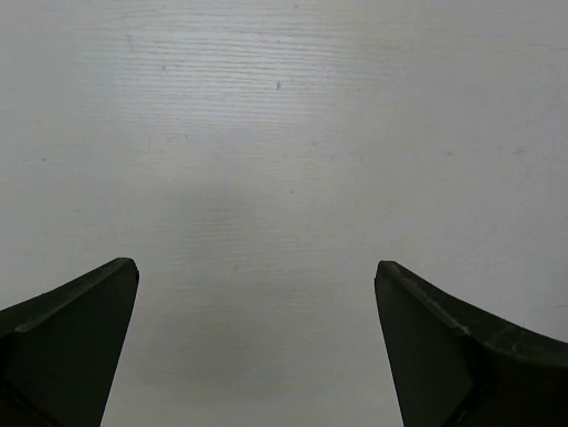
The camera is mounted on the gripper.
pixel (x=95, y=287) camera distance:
4.6 inches.
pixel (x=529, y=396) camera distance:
2.4 inches.
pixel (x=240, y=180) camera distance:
13.8 inches.
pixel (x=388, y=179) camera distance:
14.4 inches.
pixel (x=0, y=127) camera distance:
12.6 inches.
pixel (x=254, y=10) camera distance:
13.3 inches.
